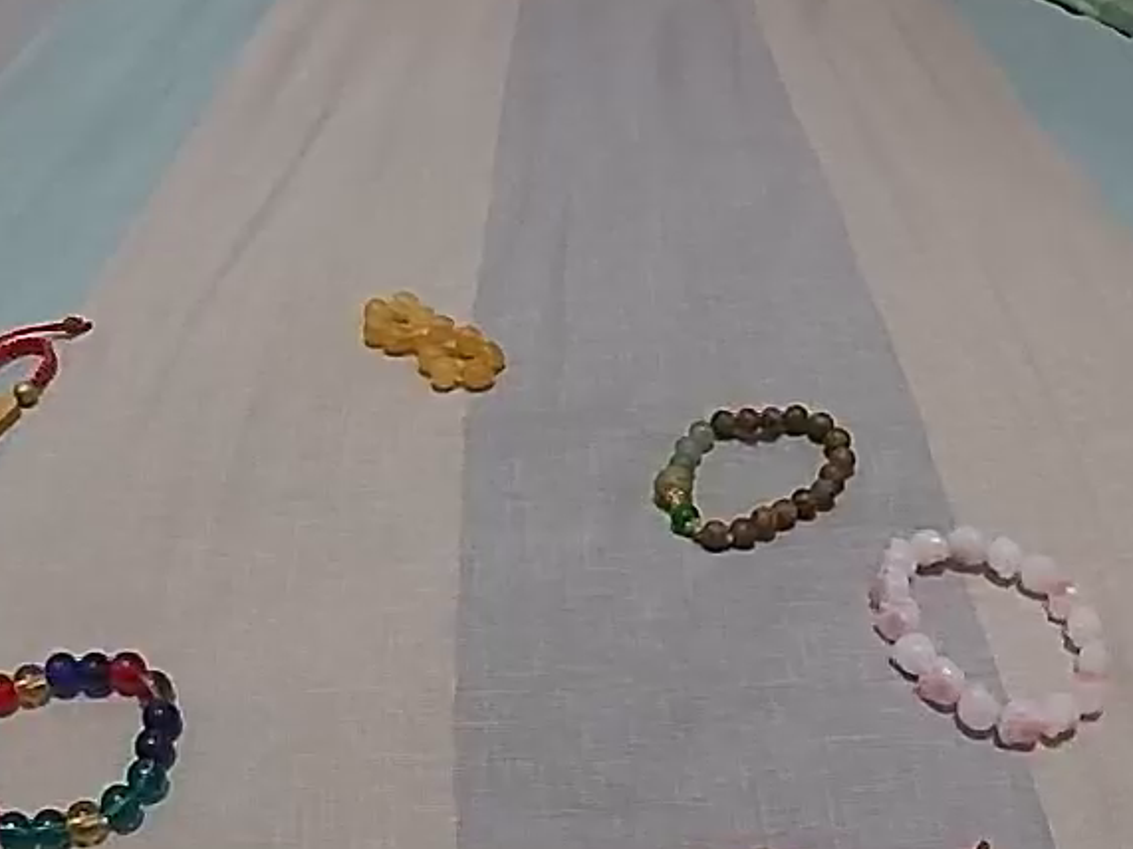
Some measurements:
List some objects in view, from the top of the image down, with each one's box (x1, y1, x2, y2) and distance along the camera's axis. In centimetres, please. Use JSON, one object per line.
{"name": "yellow flower hair clip", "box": [361, 292, 506, 393], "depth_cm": 40.2}
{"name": "pink bead bracelet", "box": [869, 526, 1111, 750], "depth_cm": 30.5}

